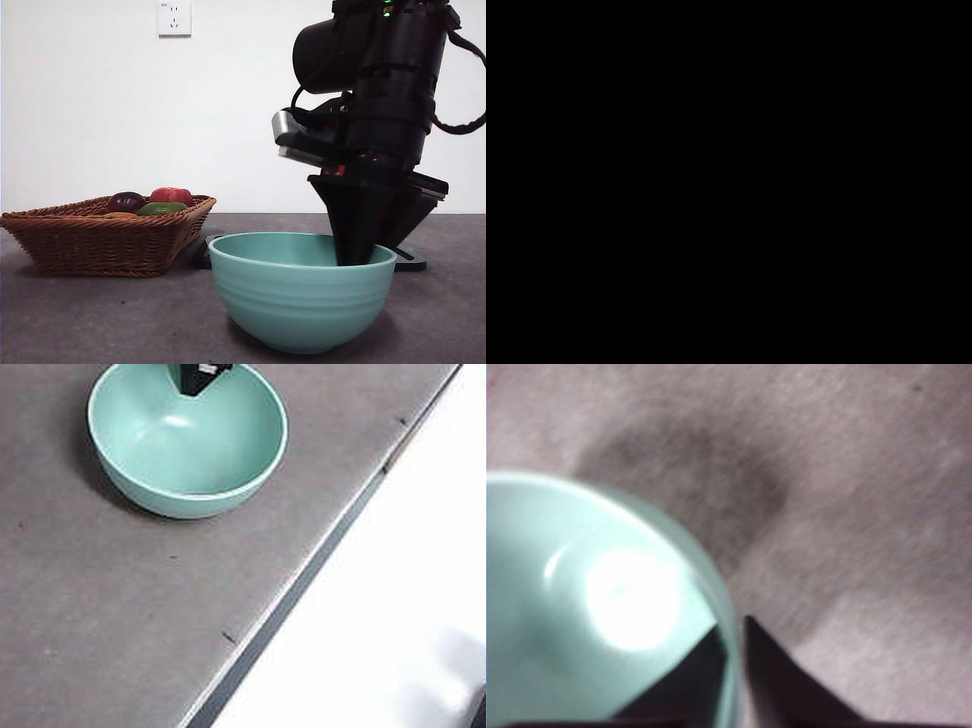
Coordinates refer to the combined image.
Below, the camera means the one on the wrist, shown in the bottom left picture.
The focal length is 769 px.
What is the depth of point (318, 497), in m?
0.52
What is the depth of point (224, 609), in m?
0.46
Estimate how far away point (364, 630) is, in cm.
46.7
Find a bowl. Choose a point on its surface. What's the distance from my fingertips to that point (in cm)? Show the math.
Where the fingertips would meet: at (280, 646), depth ≈ 12.3 cm
Bowl: at (185, 427), depth ≈ 51.6 cm
Ahead = object depth - fingertip depth = 51.6 - 12.3 = 39.3 cm
Right of the fingertips ≈ -6.0 cm
Down from the fingertips ≈ -5.2 cm
Straight-line distance = sqrt(ahead^2 + right^2 + down^2) = sqrt(39.3^2 + (-6.0)^2 + (-5.2)^2) = 40.1 cm
